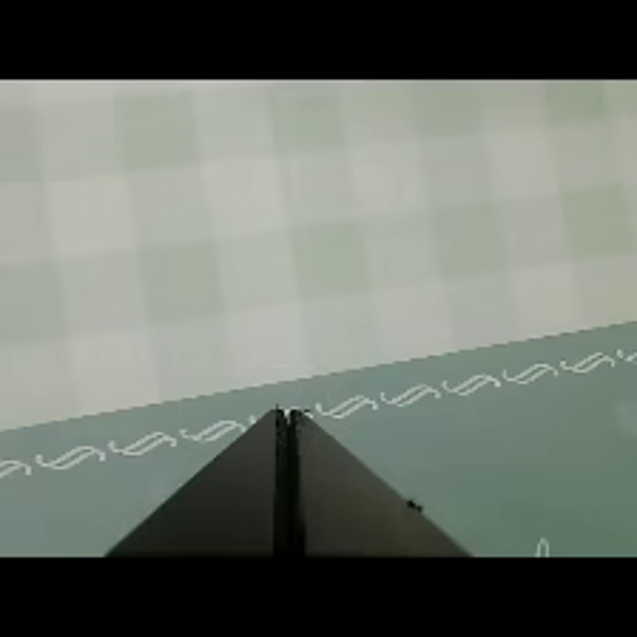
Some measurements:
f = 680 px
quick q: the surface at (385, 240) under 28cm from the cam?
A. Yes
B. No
B. No
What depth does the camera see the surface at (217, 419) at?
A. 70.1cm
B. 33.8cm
B. 33.8cm
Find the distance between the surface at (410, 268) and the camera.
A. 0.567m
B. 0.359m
B. 0.359m
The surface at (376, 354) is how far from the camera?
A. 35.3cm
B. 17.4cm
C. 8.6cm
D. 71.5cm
A. 35.3cm
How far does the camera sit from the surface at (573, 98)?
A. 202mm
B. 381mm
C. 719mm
B. 381mm
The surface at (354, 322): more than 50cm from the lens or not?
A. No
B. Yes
A. No
